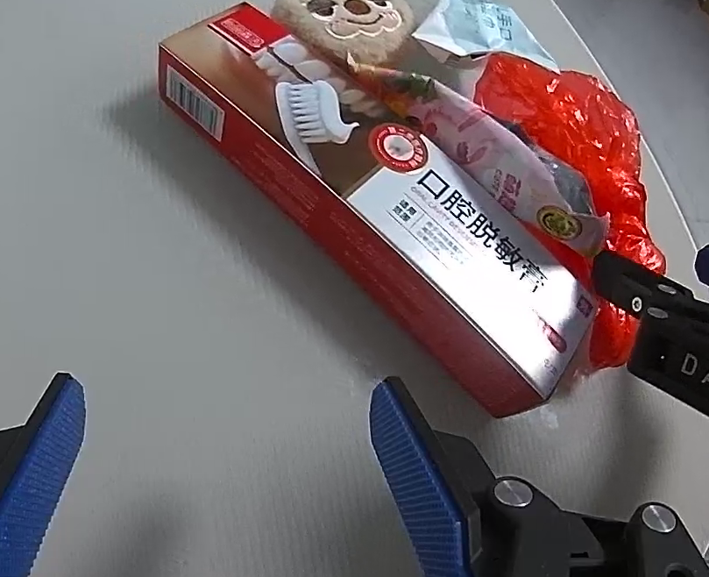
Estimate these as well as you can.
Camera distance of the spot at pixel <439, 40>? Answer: 23.1 centimeters
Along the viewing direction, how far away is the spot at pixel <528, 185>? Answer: 19.7 centimeters
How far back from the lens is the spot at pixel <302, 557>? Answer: 17.2 centimeters
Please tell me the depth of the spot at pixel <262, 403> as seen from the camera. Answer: 18.9 centimeters
